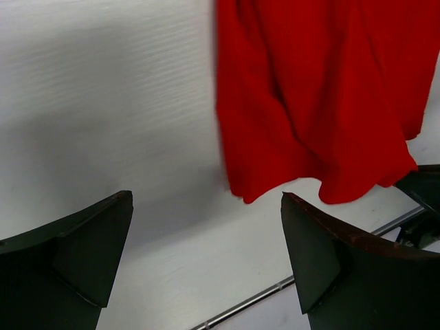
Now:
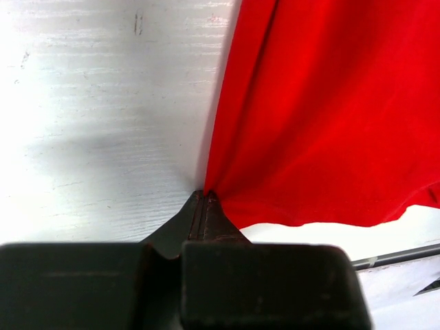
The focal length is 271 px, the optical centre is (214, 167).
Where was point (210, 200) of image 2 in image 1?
on the gripper
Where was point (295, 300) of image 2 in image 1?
on the gripper
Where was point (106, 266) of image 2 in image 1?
on the gripper
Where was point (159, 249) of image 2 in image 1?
on the gripper
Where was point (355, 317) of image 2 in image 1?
on the gripper
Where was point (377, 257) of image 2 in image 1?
hidden
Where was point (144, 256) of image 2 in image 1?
on the gripper
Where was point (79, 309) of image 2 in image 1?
on the gripper
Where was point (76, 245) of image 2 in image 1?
on the gripper
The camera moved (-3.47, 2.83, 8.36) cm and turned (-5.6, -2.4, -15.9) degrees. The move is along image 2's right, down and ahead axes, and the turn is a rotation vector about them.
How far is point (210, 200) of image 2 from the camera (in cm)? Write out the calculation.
Match in image 1: it moves with the camera, so can't triangulate
Depth by eye ≈ 12.6 cm
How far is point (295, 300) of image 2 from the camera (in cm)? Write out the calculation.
Match in image 1: it moves with the camera, so can't triangulate
Depth by eye ≈ 3.1 cm
